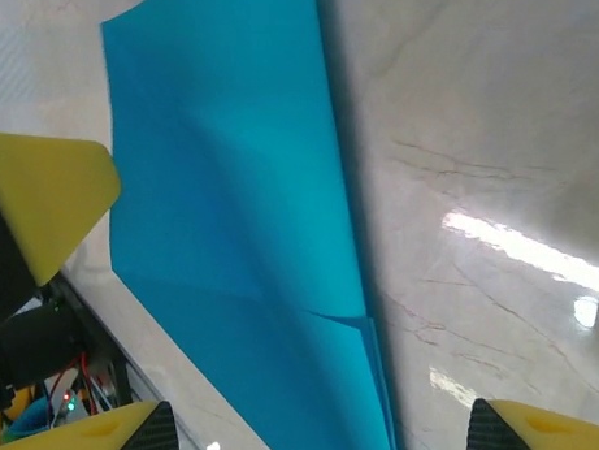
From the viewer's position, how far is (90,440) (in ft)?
0.25

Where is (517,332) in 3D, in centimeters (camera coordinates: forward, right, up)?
(11.0, 4.8, -2.4)

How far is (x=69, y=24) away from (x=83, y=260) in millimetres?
190

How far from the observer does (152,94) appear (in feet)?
0.59

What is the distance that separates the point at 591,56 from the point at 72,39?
0.879 ft

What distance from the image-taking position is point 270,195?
0.15 metres

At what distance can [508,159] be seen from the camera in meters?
0.10

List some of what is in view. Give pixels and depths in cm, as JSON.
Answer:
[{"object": "plane", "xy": [242, 246], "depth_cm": 17.2}]

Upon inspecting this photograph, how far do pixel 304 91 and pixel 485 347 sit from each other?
0.08m

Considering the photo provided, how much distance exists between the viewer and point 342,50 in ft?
0.42

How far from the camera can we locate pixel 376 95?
12.3 centimetres

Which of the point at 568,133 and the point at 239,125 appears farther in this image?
the point at 239,125

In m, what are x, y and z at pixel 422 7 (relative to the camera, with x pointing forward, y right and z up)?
(0.106, 0.026, 0.045)

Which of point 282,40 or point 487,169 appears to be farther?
point 282,40

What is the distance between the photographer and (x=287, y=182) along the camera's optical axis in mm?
149

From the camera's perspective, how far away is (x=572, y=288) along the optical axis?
0.10 meters

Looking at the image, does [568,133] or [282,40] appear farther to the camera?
[282,40]

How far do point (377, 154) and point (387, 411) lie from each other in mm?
76
